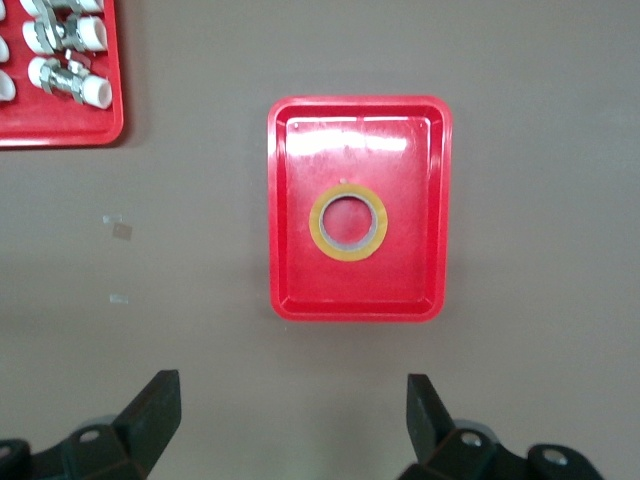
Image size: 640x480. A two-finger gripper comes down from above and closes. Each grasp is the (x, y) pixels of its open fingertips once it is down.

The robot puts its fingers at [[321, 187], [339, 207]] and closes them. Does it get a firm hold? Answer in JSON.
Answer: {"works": true}

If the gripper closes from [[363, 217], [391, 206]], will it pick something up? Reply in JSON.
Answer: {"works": true}

